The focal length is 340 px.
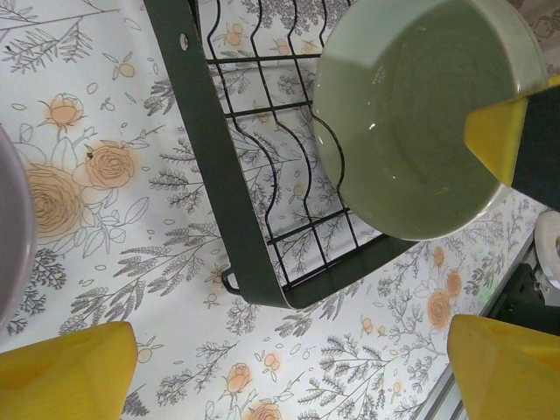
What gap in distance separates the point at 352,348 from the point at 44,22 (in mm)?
315

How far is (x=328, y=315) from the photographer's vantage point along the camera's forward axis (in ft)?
0.92

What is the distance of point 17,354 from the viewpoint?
0.07 m

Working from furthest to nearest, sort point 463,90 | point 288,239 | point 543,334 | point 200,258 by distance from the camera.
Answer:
point 288,239 > point 200,258 > point 463,90 > point 543,334

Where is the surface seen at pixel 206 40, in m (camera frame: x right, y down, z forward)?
(-0.057, -0.127, 0.254)

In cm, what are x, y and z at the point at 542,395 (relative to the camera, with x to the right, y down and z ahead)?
(4.7, 3.3, 6.1)

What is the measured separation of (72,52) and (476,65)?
0.779ft

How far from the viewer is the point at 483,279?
41.5 centimetres

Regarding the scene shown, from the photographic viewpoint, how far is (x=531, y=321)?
0.38 meters

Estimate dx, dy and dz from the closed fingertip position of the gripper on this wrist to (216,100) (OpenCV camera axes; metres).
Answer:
(-0.035, -0.090, 0.077)

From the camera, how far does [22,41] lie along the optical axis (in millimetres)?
190

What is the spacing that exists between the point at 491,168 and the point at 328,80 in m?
0.15

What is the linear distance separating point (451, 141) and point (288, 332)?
0.576 feet

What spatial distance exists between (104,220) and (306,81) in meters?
0.20

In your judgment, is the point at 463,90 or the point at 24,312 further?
the point at 463,90

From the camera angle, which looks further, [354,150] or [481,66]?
[354,150]

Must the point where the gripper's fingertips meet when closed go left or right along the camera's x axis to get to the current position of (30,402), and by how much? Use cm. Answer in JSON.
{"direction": "left", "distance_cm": 4.6}

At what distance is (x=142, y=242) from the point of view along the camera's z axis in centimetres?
21.0

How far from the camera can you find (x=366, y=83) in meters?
0.26

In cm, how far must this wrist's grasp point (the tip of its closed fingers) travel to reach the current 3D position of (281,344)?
17.1

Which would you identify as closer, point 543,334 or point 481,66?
point 543,334

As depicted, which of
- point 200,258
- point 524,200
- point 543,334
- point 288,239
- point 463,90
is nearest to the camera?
point 543,334

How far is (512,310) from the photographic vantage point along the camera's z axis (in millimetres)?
408

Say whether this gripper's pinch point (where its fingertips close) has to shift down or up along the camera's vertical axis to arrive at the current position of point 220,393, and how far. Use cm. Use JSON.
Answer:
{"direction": "down", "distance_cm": 8.6}

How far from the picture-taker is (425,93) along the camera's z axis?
0.22m

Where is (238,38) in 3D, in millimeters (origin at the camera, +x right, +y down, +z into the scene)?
(-36, -137, 270)

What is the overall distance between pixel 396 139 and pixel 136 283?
204mm
